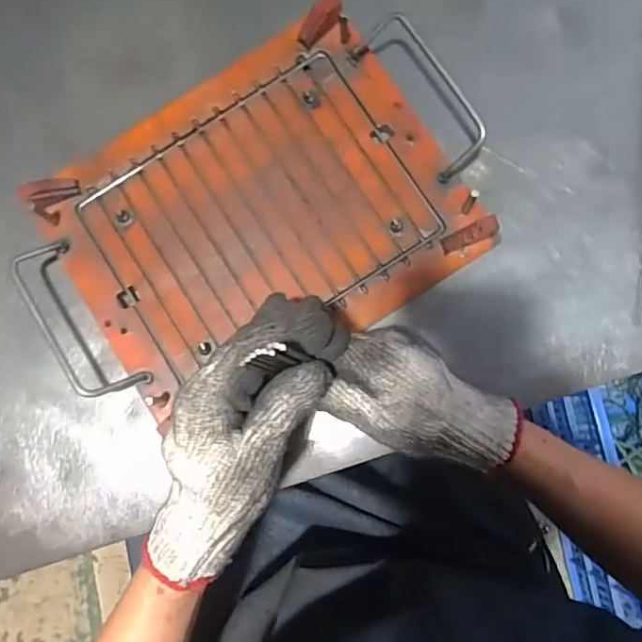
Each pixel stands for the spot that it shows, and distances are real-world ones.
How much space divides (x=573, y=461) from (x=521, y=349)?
0.116 metres

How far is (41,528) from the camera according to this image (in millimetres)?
426

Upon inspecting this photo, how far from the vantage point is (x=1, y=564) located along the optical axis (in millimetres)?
424

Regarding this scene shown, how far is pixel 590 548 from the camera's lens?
0.335m

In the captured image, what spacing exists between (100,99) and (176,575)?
403 millimetres

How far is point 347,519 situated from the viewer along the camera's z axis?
47.6cm

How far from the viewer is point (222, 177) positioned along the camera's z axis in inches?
17.66

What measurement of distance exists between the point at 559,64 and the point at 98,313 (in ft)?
1.443

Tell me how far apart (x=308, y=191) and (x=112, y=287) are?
177 millimetres

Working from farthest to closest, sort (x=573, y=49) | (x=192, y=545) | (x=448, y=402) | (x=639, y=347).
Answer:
(x=573, y=49) → (x=639, y=347) → (x=448, y=402) → (x=192, y=545)

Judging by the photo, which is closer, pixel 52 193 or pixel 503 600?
pixel 503 600

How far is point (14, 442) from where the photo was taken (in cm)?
43.6

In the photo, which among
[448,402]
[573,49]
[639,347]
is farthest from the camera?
[573,49]

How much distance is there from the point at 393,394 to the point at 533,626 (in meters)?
0.142

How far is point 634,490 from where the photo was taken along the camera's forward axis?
333mm

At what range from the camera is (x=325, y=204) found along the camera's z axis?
1.439ft

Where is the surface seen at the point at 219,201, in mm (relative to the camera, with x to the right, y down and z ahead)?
(-83, -97, 445)

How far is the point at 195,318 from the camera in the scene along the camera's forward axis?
0.433 m

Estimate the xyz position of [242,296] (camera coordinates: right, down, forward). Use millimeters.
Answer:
(-62, -19, 430)

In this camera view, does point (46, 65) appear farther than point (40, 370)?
Yes

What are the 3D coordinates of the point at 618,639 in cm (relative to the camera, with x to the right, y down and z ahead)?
(15.2, 16.3, 26.3)

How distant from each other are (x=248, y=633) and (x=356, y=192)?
36.3 cm

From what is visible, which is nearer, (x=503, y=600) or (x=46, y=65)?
(x=503, y=600)
